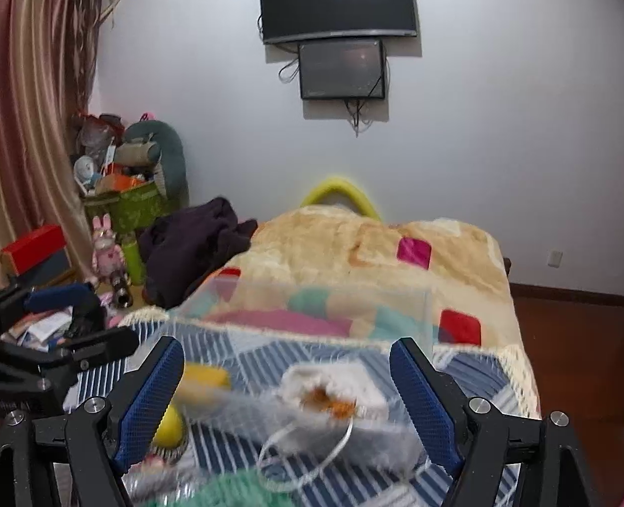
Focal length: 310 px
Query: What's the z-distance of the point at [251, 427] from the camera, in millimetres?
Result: 219 mm.
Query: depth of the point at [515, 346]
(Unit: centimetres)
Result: 29.8 cm.
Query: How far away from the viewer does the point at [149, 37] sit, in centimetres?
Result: 137.4 cm.
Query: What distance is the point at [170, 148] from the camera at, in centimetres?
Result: 155.6 cm.
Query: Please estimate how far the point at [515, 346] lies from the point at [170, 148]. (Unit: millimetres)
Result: 1779 mm.
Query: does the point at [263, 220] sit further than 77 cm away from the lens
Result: Yep.
